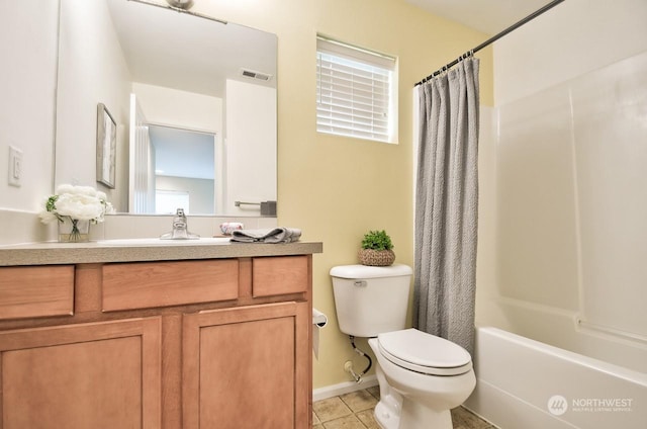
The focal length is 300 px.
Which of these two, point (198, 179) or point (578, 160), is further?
point (578, 160)

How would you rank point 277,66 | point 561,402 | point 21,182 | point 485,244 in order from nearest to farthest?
1. point 21,182
2. point 561,402
3. point 277,66
4. point 485,244

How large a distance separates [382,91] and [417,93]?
0.24 metres

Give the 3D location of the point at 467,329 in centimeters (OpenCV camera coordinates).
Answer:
(75, 60, 157)

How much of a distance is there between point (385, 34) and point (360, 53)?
0.22m

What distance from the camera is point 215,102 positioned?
1.58 meters

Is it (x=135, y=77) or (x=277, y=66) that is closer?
(x=135, y=77)

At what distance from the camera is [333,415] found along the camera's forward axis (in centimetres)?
163

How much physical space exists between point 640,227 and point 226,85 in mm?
2314

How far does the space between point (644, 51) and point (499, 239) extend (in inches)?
50.0

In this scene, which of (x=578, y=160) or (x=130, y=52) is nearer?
(x=130, y=52)

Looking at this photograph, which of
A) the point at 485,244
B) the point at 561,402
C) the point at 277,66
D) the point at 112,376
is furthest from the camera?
the point at 485,244

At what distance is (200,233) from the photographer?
1519 millimetres

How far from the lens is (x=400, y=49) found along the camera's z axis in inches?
83.6

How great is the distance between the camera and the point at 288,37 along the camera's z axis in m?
1.78

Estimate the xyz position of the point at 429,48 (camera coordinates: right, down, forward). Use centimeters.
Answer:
(78, -124, 224)

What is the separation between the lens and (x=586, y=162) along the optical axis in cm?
182

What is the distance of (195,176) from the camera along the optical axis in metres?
1.52

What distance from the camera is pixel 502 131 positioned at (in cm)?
223

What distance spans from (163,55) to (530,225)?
2.44 meters

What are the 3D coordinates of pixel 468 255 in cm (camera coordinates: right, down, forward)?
(76, 22, 159)

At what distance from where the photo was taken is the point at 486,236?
2107 millimetres

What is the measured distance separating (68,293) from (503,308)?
7.81 feet
